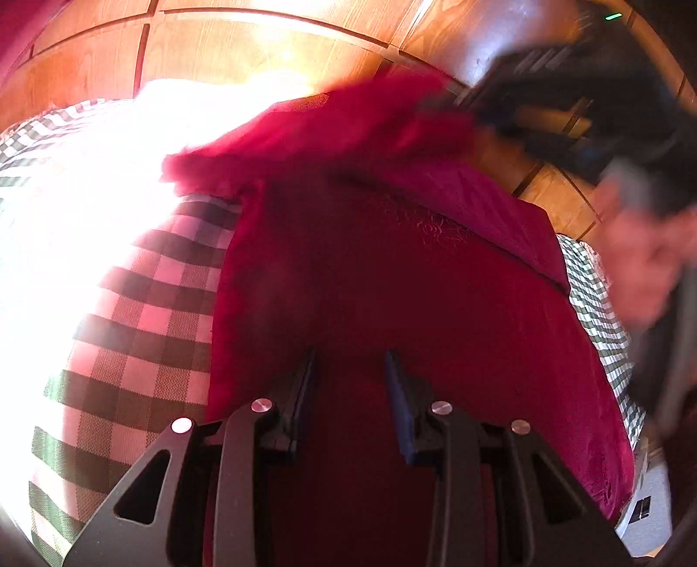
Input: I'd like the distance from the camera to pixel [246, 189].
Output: roughly 17.2 centimetres
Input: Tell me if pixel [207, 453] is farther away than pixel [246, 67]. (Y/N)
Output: N
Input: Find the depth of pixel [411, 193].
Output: roughly 22.4 centimetres
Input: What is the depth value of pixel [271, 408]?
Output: roughly 7.4 centimetres
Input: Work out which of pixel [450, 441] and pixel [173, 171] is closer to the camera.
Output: pixel [450, 441]
